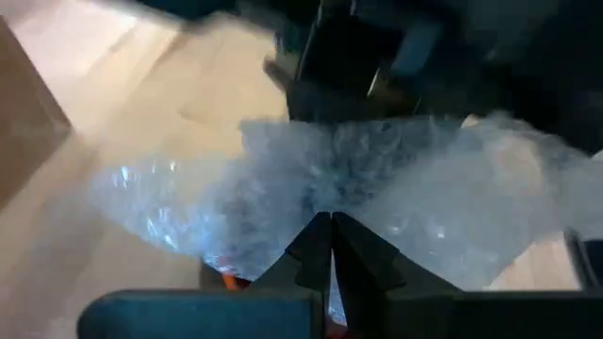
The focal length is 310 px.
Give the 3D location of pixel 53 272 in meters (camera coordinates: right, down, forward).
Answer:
(-0.162, 0.065, 0.194)

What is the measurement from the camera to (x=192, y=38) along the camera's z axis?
1.127 ft

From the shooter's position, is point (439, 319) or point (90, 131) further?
point (90, 131)

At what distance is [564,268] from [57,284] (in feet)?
1.32

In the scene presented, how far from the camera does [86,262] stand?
0.661 feet

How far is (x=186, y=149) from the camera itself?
10.37 inches

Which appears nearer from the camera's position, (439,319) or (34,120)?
(439,319)

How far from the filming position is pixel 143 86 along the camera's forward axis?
0.29 m

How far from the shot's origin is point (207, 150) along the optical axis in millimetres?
267

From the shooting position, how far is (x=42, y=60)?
0.28 meters

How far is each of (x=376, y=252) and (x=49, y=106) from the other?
266mm

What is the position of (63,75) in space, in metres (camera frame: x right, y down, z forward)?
(-0.223, -0.090, 0.280)

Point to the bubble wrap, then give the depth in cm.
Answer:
[325,203], 11.8 cm

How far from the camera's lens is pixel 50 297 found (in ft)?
0.61

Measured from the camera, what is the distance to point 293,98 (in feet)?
0.30

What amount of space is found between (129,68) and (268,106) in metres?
0.14

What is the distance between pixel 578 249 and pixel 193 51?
438mm

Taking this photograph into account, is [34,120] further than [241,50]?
No
